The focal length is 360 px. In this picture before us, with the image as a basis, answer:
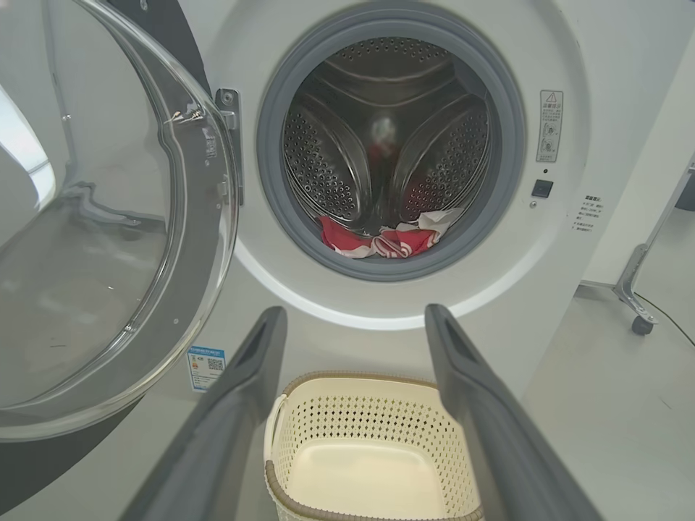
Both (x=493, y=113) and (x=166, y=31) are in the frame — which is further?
(x=493, y=113)

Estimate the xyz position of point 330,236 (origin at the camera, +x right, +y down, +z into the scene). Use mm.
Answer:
(-25, -33, 517)

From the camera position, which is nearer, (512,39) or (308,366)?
(512,39)

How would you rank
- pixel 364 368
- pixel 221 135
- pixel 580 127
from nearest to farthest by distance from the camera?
pixel 221 135
pixel 580 127
pixel 364 368

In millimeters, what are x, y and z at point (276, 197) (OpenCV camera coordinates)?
(-93, -82, 471)

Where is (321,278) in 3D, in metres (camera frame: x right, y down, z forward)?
(-0.039, 0.027, 0.525)

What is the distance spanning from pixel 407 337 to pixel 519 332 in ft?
0.55

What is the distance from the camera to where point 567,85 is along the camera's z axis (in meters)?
0.39

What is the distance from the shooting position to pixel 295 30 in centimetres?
38.7

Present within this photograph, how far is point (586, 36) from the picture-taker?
1.187ft

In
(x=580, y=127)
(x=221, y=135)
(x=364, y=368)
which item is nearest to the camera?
(x=221, y=135)

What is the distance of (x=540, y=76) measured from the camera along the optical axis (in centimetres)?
39.2

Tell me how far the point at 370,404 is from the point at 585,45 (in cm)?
54.7

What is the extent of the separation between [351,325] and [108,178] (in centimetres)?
36.4

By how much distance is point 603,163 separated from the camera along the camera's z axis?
413 mm

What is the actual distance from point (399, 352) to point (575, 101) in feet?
1.32

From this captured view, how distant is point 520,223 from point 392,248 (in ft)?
0.56

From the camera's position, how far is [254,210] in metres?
0.48

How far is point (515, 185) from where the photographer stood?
1.458 feet

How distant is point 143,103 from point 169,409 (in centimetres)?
46.5

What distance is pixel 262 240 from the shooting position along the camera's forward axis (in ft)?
1.64

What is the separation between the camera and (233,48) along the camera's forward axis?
39.6cm

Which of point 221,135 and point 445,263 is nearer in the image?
point 221,135
